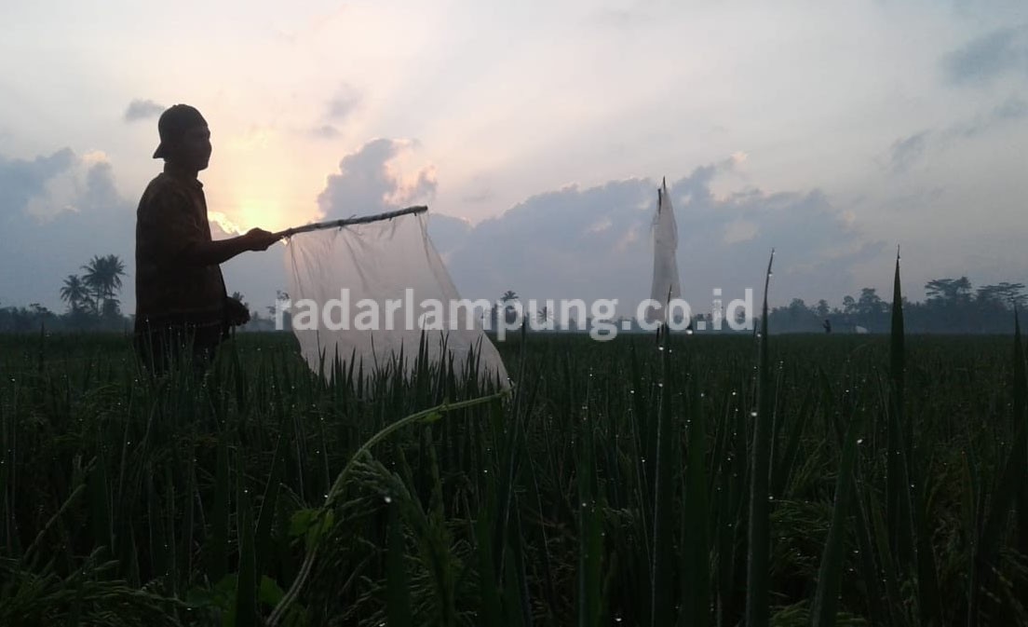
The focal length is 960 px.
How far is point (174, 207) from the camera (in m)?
3.262
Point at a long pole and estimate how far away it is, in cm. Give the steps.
Pixel: (351, 221)
Opposite edges: (276, 233), (427, 208)
Span in the image = √((427 − 276)² + (233 − 208)²) = 153 px
Physical span ≈ 57.0 cm
Distance = focal length × physical span ÷ span in the image = 960 × 57.0 ÷ 153 = 357.6 cm
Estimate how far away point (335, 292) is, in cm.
361.0
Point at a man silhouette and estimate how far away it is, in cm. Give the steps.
Pixel: (184, 252)
Opposite edges: (182, 105), (193, 366)
Span in the image = √((193 − 182)² + (366 − 105)²) = 261 px
Physical span ≈ 90.5 cm
Distance = focal length × physical span ÷ span in the image = 960 × 90.5 ÷ 261 = 332.9 cm
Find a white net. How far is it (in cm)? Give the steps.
Pixel: (383, 299)
Opposite edges: (286, 260), (502, 361)
Span in the image = √((502 − 286)² + (361 − 260)²) = 238 px
Physical span ≈ 89.6 cm
Distance = focal length × physical span ÷ span in the image = 960 × 89.6 ÷ 238 = 361.4 cm
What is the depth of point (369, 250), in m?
3.614
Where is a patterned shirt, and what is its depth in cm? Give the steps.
Pixel: (175, 252)
Opposite edges: (167, 169), (181, 319)
Span in the image = √((181 − 167)² + (319 − 169)²) = 151 px
Physical span ≈ 52.0 cm
Distance = focal length × physical span ÷ span in the image = 960 × 52.0 ÷ 151 = 330.6 cm
